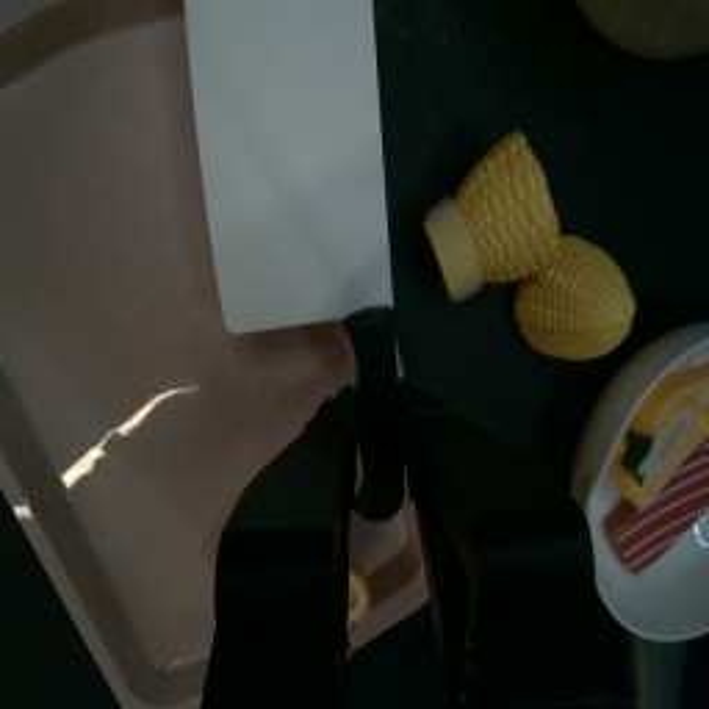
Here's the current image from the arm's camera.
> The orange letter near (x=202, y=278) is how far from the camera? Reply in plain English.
This image doesn't seem to have an orange letter in it.
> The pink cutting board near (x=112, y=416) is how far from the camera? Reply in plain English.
Approximately 0.165 m.
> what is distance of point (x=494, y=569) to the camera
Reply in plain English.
Estimated at 0.071 m.
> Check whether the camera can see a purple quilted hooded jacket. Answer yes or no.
No.
